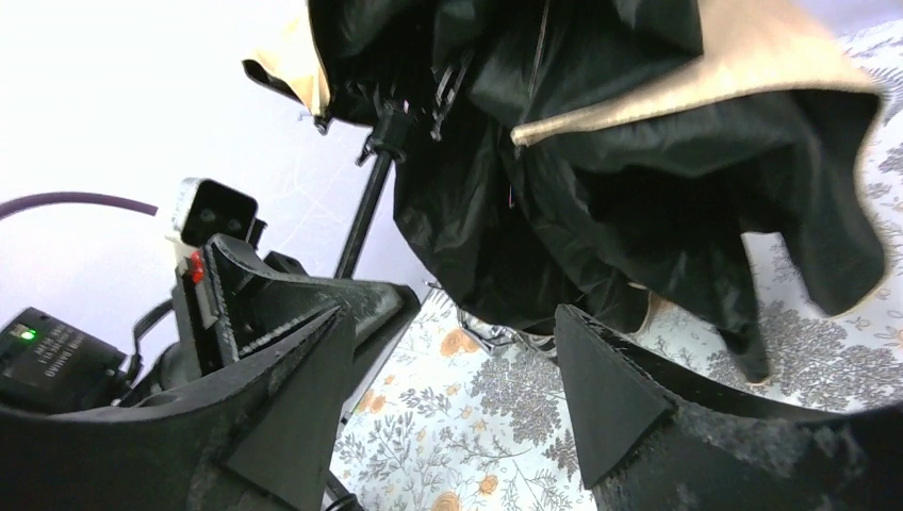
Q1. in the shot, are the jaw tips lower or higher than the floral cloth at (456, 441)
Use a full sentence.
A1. The jaw tips are higher in the shot.

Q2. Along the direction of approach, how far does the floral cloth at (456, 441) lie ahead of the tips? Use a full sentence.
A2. In the gripper's forward direction, the gap from the tips to the floral cloth at (456, 441) measures 8.9 centimeters.

